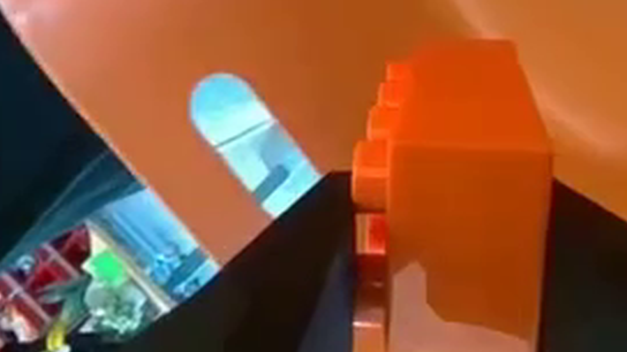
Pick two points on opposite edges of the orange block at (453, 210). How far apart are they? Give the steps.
Actual size ≈ 2.3 cm
Opposite edges: (353, 201), (548, 219)
Size in pixels = √((548 − 353)² + (219 − 201)²) = 196 px
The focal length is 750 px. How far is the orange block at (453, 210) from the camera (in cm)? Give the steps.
Distance = focal length × actual size ÷ size in pixels = 750 × 2.3 ÷ 196 = 8.8 cm
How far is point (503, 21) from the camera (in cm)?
22.9
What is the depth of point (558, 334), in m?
0.08
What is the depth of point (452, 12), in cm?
23.1
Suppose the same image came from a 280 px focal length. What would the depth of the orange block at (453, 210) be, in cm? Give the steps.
Distance = focal length × actual size ÷ size in pixels = 280 × 2.3 ÷ 196 = 3.3 cm
